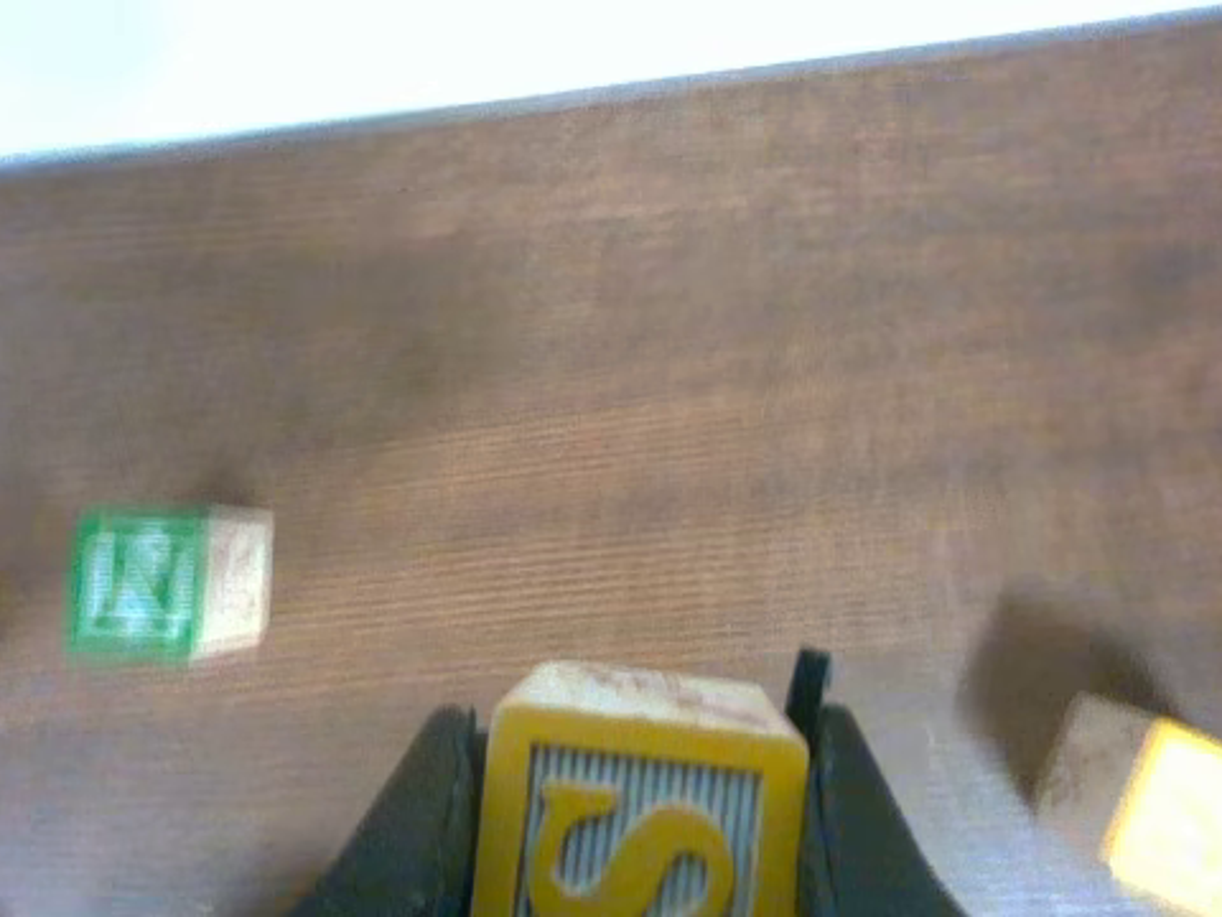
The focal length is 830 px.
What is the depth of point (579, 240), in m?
0.209
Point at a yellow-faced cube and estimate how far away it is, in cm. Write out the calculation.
Pixel: (647, 762)
Edges: (485, 785), (800, 814)
Size in the image = sqrt((800 - 485)**2 + (814 - 785)**2) = 316 px
True size ~ 2.6 cm
Depth = focal length * true size / size in the image = 830 * 2.6 / 316 = 6.8 cm
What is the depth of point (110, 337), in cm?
21.6
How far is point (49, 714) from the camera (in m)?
0.206
